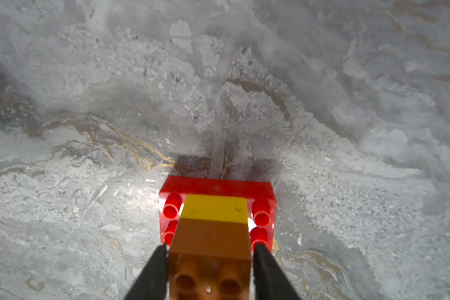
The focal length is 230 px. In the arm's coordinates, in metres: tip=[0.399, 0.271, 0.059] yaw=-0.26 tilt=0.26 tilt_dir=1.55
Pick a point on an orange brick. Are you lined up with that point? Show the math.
Orange brick: at (209, 281)
Where the gripper would land: (214, 258)
Offset right in the image ≈ -0.001 m
Offset up in the image ≈ 0.002 m
Image right, in the arm's axes = (cos(yaw), sin(yaw)) = (cos(-0.26), sin(-0.26)) = (0.966, -0.257)
Image up, in the arm's axes = (-sin(yaw), cos(yaw)) = (0.257, 0.966)
Move = offset right × image right + offset up × image up = -0.001 × (0.966, -0.257) + 0.002 × (0.257, 0.966) = (0.000, 0.002) m
Target = tip + move = (0.399, 0.271) + (0.000, 0.002) = (0.399, 0.273) m
Length of the move = √(0.000² + 0.002²) = 0.002 m
Lined up (within 0.02 m)? 0.002 < 0.02, so yes
